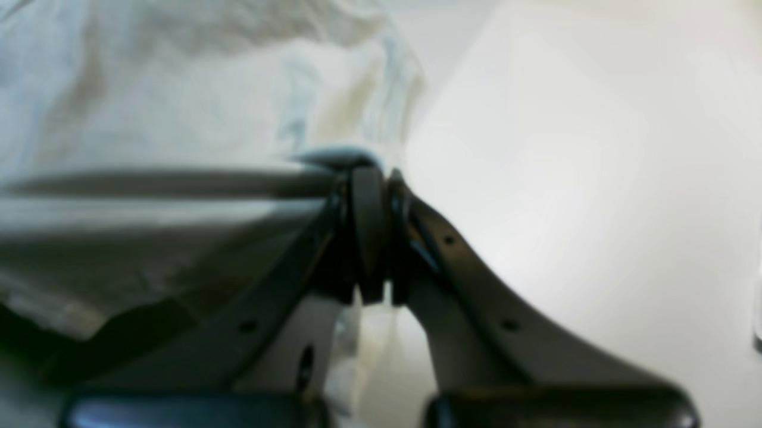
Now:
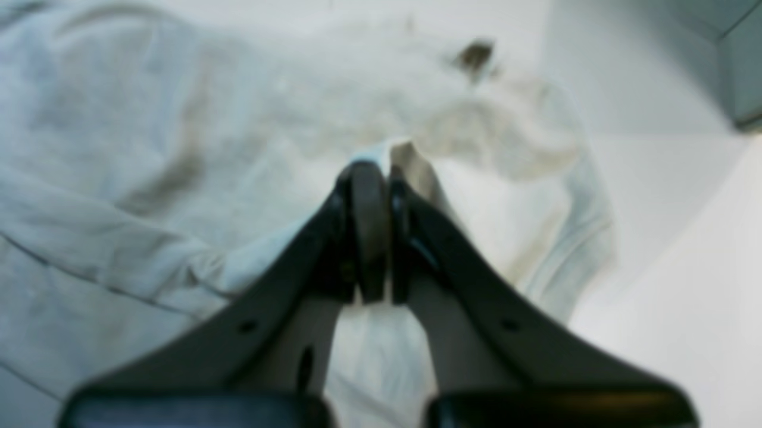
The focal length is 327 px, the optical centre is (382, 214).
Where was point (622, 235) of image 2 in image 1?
[436, 62]
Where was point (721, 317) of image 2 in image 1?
[509, 95]
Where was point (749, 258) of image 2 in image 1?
[520, 62]
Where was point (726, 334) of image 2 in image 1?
[515, 104]
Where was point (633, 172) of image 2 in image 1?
[435, 26]
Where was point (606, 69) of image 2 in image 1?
out of view
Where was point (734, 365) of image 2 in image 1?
[523, 119]
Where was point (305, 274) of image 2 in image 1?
on the gripper
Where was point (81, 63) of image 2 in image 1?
out of view
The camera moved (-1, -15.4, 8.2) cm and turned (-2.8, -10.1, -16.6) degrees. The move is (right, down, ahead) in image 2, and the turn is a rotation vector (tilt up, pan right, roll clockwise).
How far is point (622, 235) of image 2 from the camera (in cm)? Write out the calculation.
Match in image 1: (436, 62)
Lens distortion: small
With the camera's turn undone = (436, 62) rotated by (2.8, 10.1, 16.6) degrees = (547, 65)
Disparity in y = 65 - 235 = -170 px
Pixels from centre = 65 - 214 = -149 px
Depth = (focal length × move down - pixels from centre × move ahead) / disparity = (327 × (-15.4) - (-149) × 8.2) / (-170) = (-5035.8 - (-1221.8)) / (-170) = -3814 / (-170) = 22.4 cm
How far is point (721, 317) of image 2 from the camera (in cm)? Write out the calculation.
Match in image 1: (509, 95)
Lens distortion: small
With the camera's turn undone = (509, 95) rotated by (2.8, 10.1, 16.6) degrees = (619, 119)
Disparity in y = 119 - 317 = -198 px
Pixels from centre = 119 - 214 = -95 px
Depth = (focal length × move down - pixels from centre × move ahead) / disparity = (327 × (-15.4) - (-95) × 8.2) / (-198) = (-5035.8 - (-779)) / (-198) = -4256.8 / (-198) = 21.5 cm
